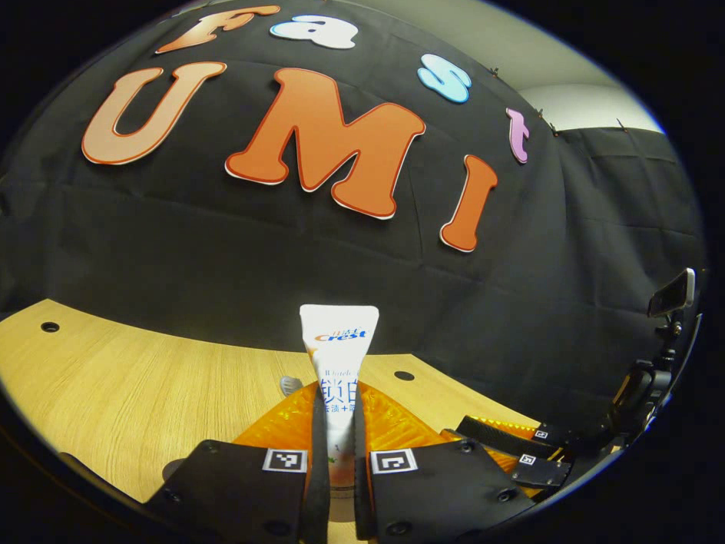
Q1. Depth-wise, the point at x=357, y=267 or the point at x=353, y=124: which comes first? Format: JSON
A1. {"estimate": "point at x=353, y=124"}

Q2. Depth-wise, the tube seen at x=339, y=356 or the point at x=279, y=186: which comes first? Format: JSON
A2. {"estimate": "tube seen at x=339, y=356"}

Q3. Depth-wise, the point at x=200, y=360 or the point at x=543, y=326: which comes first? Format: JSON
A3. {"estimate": "point at x=200, y=360"}

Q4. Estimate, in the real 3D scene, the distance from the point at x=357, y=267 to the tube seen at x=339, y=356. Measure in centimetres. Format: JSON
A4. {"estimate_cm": 43}

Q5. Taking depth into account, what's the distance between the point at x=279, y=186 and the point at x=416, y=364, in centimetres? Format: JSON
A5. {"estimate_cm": 64}

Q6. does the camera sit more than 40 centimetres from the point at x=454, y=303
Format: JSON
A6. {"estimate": true}

